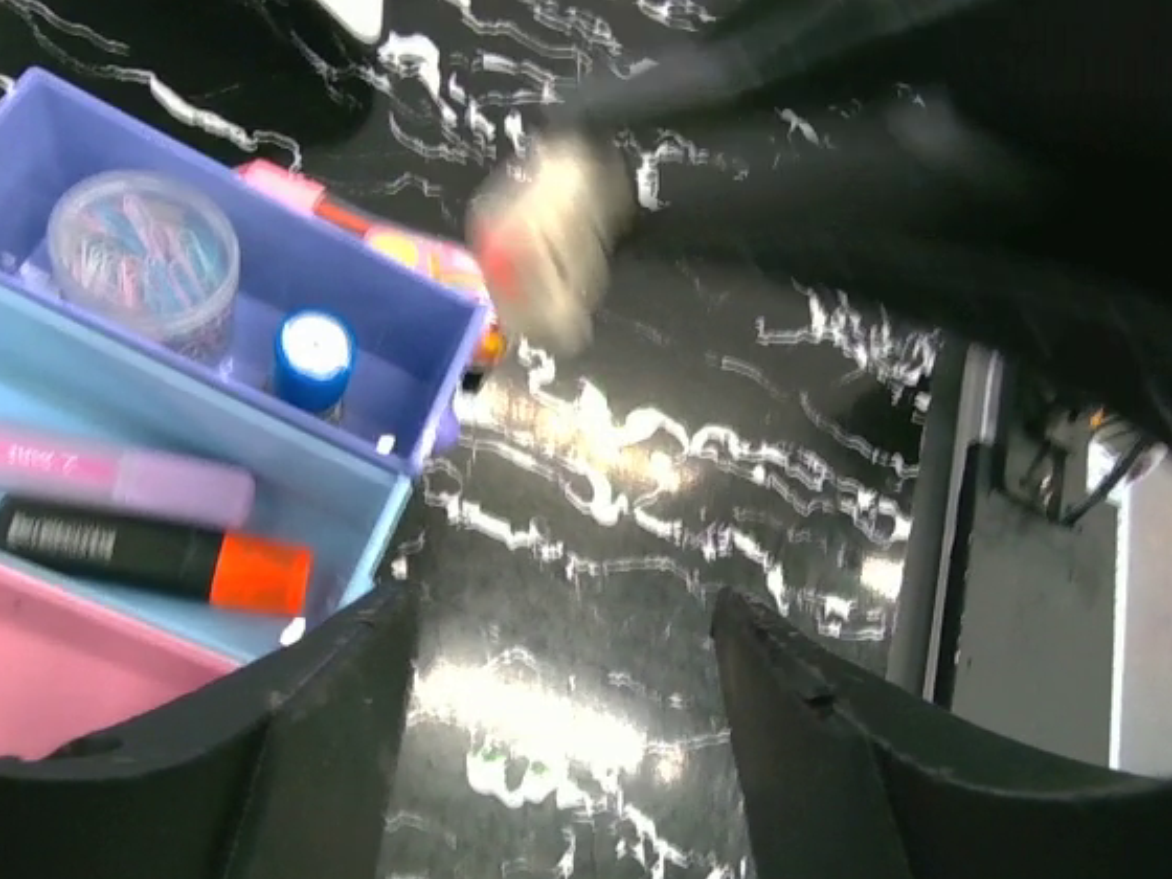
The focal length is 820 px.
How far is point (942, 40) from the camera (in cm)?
10.0
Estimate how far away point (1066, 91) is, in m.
0.092
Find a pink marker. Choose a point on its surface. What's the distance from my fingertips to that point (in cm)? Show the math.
Where the fingertips would meet: pixel (565, 605), depth ≈ 14.9 cm
Pink marker: pixel (151, 482), depth ≈ 29.2 cm
Forward = object depth - fingertip depth = 29.2 - 14.9 = 14.3 cm
Right of the fingertips ≈ -15.1 cm
Down from the fingertips ≈ -2.5 cm
Distance = sqrt(forward^2 + right^2 + down^2) = sqrt(14.3^2 + (-15.1)^2 + (-2.5)^2) = 20.9 cm
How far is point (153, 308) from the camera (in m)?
0.282
